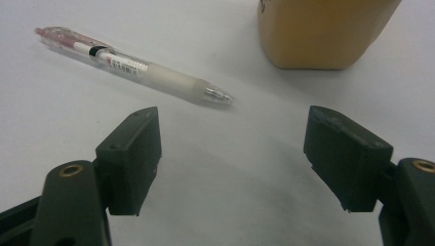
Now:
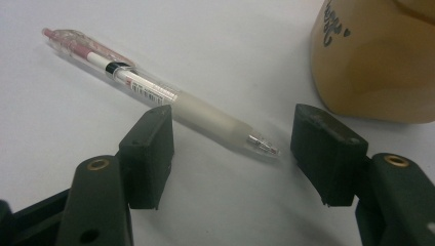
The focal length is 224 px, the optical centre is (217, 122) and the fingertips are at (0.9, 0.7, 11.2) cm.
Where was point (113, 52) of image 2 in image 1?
[94, 40]
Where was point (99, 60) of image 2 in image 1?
[83, 47]
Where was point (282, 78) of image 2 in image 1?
[238, 47]
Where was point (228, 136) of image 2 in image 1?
[190, 93]
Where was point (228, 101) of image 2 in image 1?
[192, 69]
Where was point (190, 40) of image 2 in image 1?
[158, 25]
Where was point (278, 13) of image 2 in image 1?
out of view
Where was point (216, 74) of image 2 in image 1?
[182, 49]
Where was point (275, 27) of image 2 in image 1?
[230, 8]
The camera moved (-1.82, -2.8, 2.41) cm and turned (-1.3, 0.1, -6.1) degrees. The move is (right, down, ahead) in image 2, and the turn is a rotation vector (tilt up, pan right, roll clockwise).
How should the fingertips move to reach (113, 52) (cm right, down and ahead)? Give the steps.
Match in image 1: (94, 40)
Lens distortion: small
Without the rotation = (94, 40) rotated by (1.3, -0.1, 6.1) degrees = (102, 21)
Parallax in y = 21 - 52 = -31 px
Pixels from centre = 21 - 122 = -101 px
Depth = (focal length × move down - pixels from centre × move ahead) / parallax = (224 × (-2.8) - (-101) × 2.41) / (-31) = (-627.2 - (-243.41)) / (-31) = -383.79 / (-31) = 12.4 cm
Right of the camera = (x - centre x) × depth / focal length = (113 - 217) × 12.4 / 224 = -5.8 cm
Down from the camera = (y - centre y) × depth / focal length = (52 - 122) × 12.4 / 224 = -3.9 cm
From the fingertips = (right, down, depth) - fingertips = (-5.8, -3.9, 12.4) - (0.9, 0.7, 11.2) = (-6.7, -4.6, 1.2) cm
Between the fingers? no
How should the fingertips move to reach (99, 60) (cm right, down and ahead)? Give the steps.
Match in image 1: (83, 47)
Lens distortion: small
Without the rotation = (83, 47) rotated by (1.3, -0.1, 6.1) degrees = (90, 27)
Parallax in y = 27 - 60 = -33 px
Pixels from centre = 27 - 122 = -95 px
Depth = (focal length × move down - pixels from centre × move ahead) / parallax = (224 × (-2.8) - (-95) × 2.41) / (-33) = (-627.2 - (-228.95)) / (-33) = -398.25 / (-33) = 12.1 cm
Right of the camera = (x - centre x) × depth / focal length = (99 - 217) × 12.1 / 224 = -6.4 cm
Down from the camera = (y - centre y) × depth / focal length = (60 - 122) × 12.1 / 224 = -3.3 cm
From the fingertips = (right, down, depth) - fingertips = (-6.4, -3.3, 12.1) - (0.9, 0.7, 11.2) = (-7.3, -4.0, 0.9) cm
Between the fingers? no
